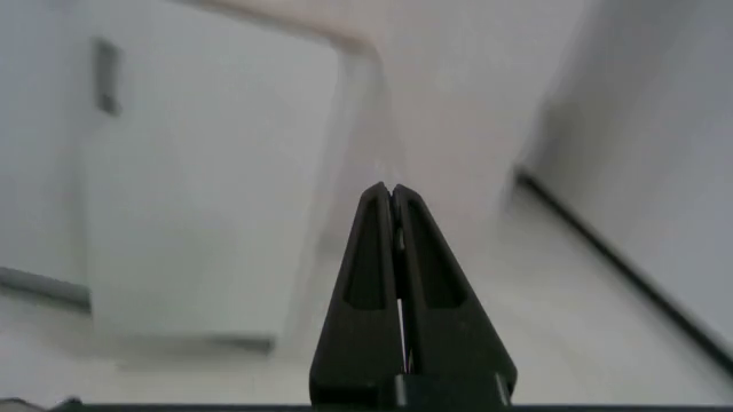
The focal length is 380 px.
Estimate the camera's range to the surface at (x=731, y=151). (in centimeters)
145 cm

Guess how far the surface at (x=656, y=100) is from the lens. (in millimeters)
1796 mm

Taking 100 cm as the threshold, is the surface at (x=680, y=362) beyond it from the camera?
Yes

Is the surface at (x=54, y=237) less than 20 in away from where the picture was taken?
No

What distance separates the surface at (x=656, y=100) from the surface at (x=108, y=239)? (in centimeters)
229 cm

